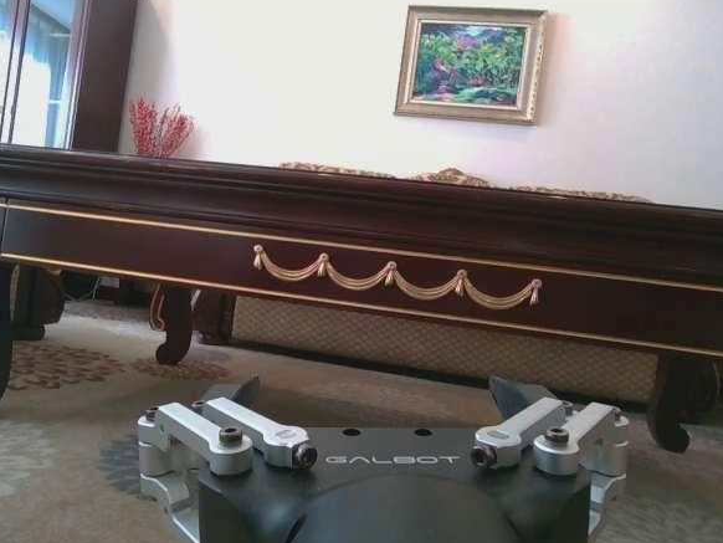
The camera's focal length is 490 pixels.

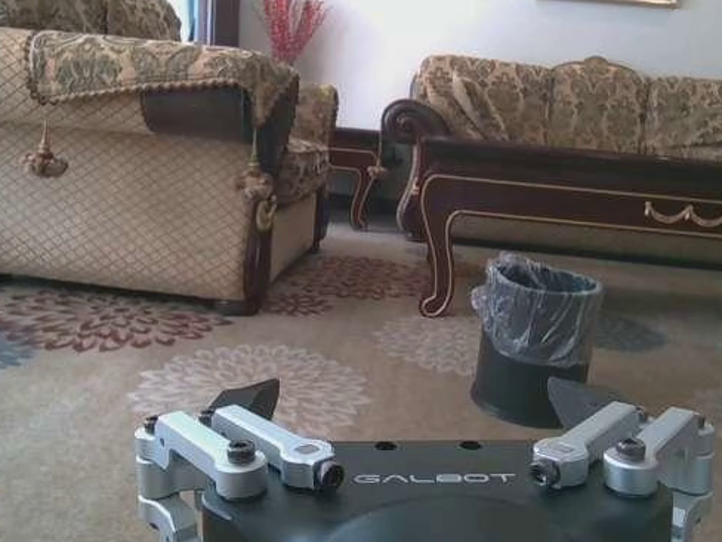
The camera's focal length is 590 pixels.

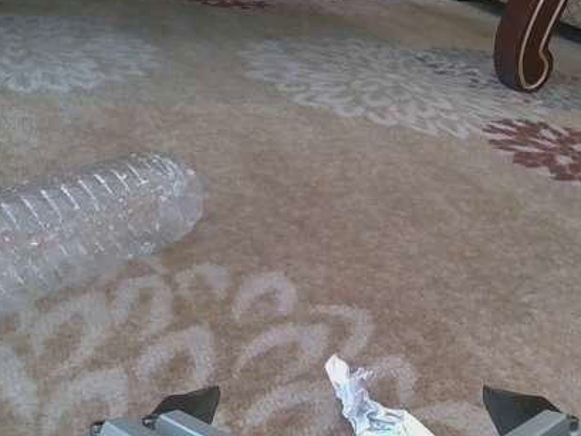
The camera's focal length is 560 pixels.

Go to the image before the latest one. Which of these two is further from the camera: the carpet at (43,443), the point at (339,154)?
The point at (339,154) is further away.
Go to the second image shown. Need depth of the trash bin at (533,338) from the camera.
The trash bin at (533,338) sits about 1.05 m away.
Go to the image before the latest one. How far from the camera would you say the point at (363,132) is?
2.86 m.
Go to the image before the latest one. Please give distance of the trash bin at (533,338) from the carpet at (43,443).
Around 0.83 m, point to point.
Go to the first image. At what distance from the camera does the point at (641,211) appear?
Somewhere near 0.69 m.
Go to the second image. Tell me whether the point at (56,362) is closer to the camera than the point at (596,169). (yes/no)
Yes.
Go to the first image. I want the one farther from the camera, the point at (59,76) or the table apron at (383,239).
Farther: the point at (59,76)
